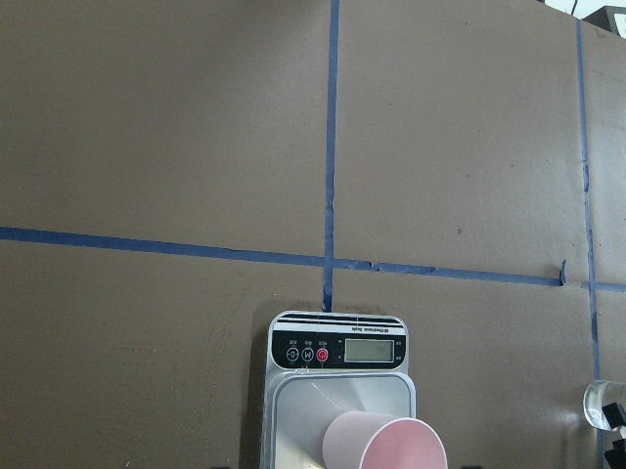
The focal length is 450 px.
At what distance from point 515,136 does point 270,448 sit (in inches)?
18.89

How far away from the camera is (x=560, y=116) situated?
0.63m

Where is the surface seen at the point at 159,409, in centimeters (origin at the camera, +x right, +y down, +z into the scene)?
(-12.8, 14.4, 37.8)

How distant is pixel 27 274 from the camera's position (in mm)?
354

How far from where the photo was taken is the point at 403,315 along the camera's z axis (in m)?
0.49

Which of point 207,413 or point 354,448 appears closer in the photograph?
point 354,448

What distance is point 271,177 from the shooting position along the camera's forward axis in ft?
1.47

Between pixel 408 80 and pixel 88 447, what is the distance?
485 millimetres

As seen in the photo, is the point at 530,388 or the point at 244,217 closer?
the point at 244,217

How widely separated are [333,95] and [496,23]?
11.25 inches

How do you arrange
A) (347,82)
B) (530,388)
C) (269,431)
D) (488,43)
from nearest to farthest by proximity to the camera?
(269,431) < (347,82) < (530,388) < (488,43)

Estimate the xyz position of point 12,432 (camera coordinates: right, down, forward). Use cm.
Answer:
(-22.4, 14.5, 33.5)

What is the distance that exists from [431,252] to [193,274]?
0.865 ft

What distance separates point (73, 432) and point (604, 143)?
2.452 ft

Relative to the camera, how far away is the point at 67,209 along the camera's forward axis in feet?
1.22

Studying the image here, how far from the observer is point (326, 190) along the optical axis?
0.47 m

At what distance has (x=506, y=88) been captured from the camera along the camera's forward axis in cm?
59.7

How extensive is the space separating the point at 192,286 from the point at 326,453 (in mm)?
182

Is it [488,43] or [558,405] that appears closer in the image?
[558,405]

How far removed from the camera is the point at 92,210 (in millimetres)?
378

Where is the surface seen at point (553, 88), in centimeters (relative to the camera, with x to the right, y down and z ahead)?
(33.6, -20.9, 63.6)

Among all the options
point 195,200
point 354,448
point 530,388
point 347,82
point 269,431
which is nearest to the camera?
point 354,448

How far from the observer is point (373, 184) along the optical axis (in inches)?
19.44
